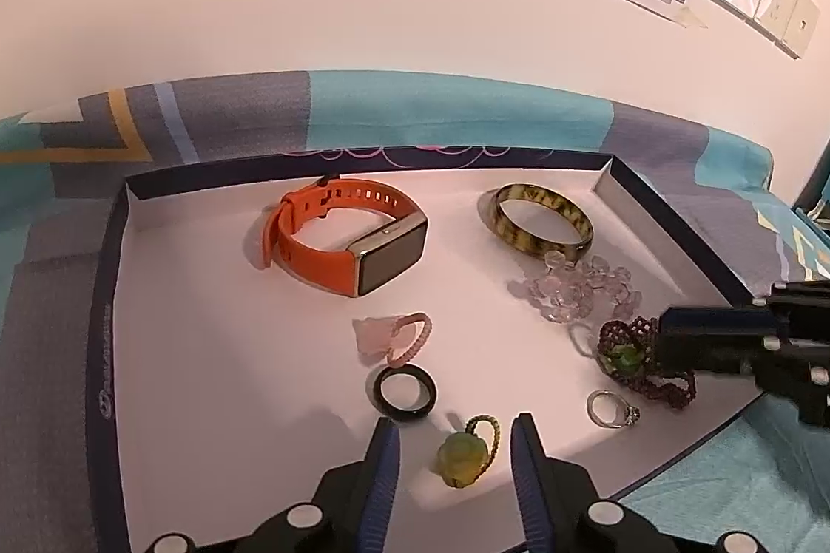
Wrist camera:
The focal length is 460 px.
Planning a pinch grasp on the orange smartwatch: how wide is it?
1: 12.0 cm
2: 3.6 cm
3: 6.6 cm
4: 2.0 cm
Answer: 3
i need the depth for the orange smartwatch
1: 37.3 cm
2: 7.8 cm
3: 17.0 cm
4: 3.6 cm
Answer: 3
